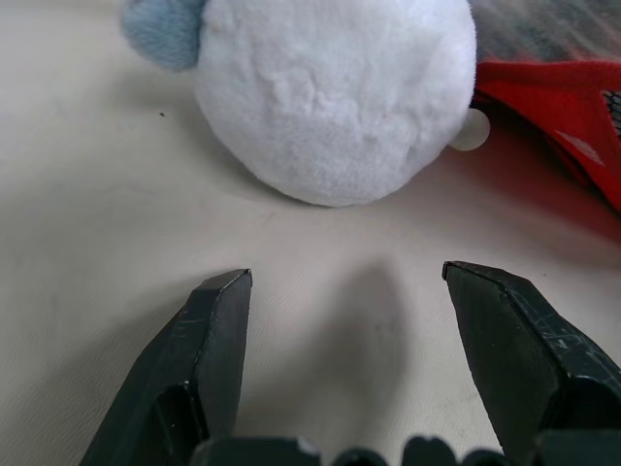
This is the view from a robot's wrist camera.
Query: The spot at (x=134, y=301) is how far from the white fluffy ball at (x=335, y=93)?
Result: 0.074 meters.
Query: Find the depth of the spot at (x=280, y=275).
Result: 0.116 meters.
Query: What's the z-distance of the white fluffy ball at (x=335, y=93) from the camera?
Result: 0.088 meters.
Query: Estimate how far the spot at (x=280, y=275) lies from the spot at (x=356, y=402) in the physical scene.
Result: 0.041 meters.
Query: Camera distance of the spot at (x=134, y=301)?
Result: 0.101 meters.
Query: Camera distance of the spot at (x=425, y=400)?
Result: 0.107 meters.
